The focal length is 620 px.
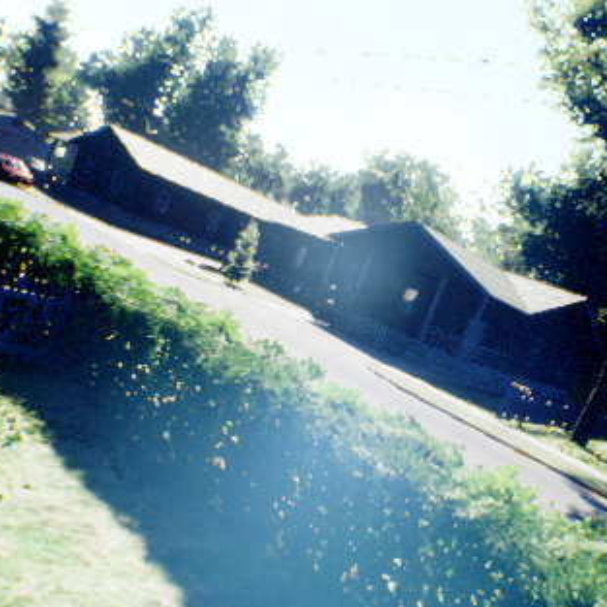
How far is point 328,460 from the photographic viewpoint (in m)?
5.83

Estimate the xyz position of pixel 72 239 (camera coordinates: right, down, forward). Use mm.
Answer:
(-4166, -1123, 11728)

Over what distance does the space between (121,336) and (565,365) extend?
35.5 metres

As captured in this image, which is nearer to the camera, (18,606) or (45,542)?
(18,606)

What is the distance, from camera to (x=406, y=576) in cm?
500

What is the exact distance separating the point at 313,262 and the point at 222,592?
1518 inches

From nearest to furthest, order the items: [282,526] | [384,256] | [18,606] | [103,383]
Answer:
1. [18,606]
2. [282,526]
3. [103,383]
4. [384,256]

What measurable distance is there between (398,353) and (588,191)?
2583 cm

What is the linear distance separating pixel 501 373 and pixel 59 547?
29667 mm

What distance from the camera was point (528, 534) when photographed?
15.0 ft

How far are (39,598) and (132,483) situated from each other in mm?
2290

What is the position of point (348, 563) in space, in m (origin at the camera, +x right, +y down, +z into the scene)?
(0.41, 2.31, 5.34)

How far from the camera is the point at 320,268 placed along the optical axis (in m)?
43.0

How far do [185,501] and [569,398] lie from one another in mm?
48869

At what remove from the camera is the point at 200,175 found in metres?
53.6

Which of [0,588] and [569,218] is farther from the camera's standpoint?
[569,218]

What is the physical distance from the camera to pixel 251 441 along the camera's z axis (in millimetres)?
6493

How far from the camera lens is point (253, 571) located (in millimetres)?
5964

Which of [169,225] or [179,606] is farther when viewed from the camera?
[169,225]

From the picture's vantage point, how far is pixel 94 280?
30.8 feet

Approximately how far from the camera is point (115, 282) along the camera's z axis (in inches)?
380

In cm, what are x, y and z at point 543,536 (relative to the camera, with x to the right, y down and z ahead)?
(188, 182, 461)

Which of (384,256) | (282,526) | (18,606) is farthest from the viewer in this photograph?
(384,256)
